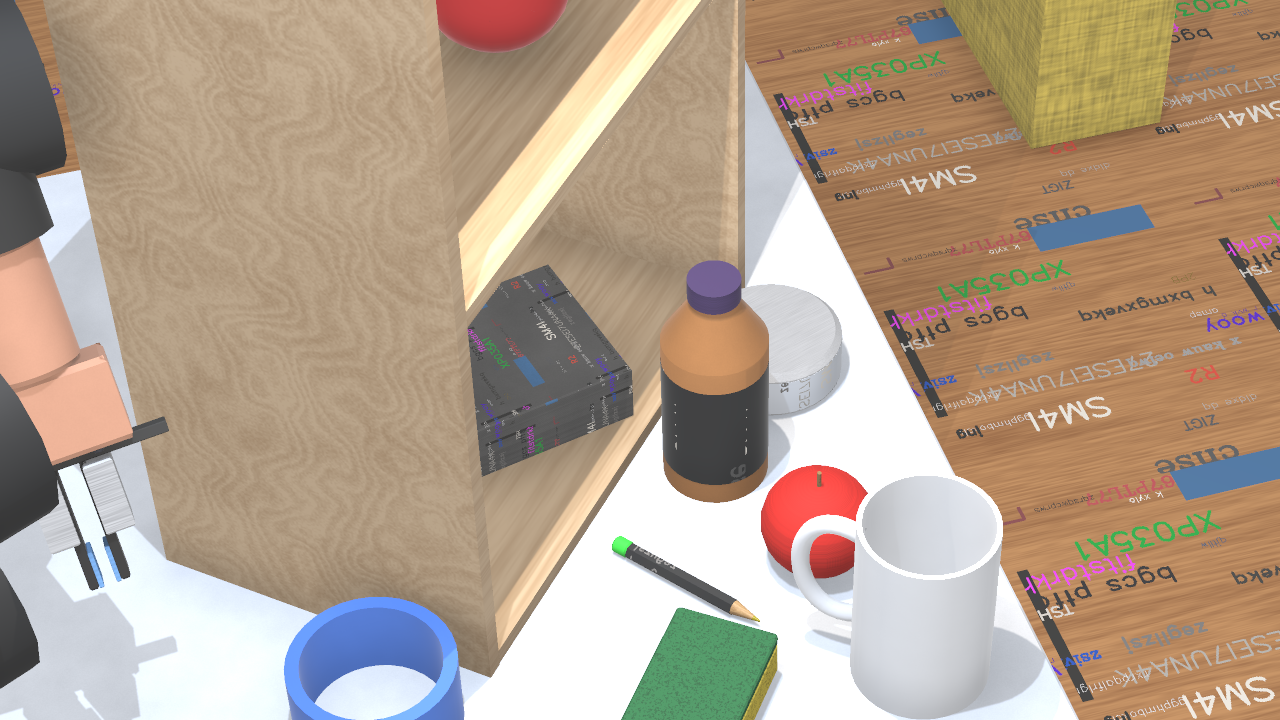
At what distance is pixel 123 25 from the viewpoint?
125.8 centimetres

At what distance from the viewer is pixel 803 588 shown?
146.3 centimetres

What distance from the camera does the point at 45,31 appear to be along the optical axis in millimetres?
2990

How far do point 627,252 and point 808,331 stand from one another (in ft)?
0.485

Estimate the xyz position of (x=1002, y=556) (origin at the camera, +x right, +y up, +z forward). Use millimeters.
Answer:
(320, -173, 2405)

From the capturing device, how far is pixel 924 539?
145.8 cm

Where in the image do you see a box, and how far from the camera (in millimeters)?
(541, 371), 1577 millimeters

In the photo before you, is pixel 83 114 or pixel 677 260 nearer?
pixel 83 114

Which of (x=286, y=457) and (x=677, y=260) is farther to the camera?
(x=677, y=260)

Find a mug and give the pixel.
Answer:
(912,616)

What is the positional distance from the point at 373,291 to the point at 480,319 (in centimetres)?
30.7

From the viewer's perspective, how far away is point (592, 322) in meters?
1.606

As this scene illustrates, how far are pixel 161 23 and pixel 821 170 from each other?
5.232 ft

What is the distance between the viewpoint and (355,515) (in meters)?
1.434

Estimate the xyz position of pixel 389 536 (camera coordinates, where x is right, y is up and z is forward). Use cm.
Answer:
(-13.2, -9.3, 143.3)

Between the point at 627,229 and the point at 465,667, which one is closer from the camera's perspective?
the point at 465,667

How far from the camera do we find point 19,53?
1255 millimetres

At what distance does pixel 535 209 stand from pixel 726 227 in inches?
12.35

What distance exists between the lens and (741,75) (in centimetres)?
157.1
